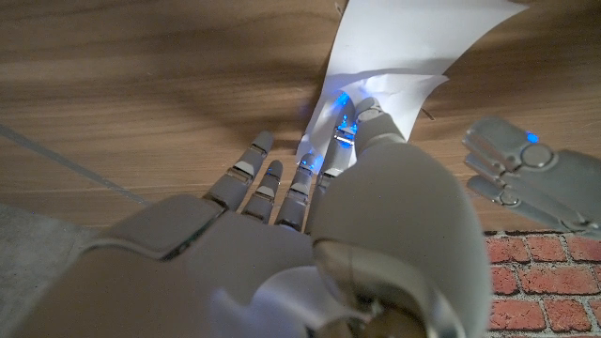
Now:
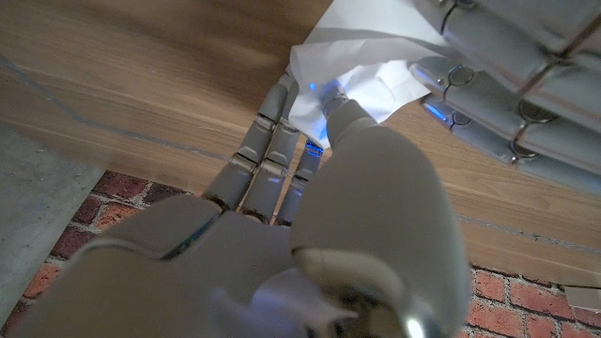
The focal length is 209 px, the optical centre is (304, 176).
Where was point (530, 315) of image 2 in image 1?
[598, 267]
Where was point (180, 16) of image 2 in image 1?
[247, 131]
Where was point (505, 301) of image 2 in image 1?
[567, 259]
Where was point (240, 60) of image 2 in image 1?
[286, 142]
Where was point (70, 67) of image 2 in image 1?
[165, 177]
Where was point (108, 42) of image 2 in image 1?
[196, 157]
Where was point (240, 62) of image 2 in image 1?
[286, 143]
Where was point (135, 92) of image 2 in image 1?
[208, 179]
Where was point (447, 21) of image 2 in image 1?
moved
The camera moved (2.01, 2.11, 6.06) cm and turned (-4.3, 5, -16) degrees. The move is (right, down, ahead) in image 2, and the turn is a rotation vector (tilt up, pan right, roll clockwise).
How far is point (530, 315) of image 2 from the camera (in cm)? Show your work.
Match in image 1: (598, 267)
Lens distortion: small, but non-square pixels can throw off triangulation
Depth by eye ~ 54.8 cm
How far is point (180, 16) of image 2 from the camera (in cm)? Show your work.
Match in image 1: (247, 131)
Lens distortion: small, but non-square pixels can throw off triangulation
Depth by eye ~ 12.6 cm
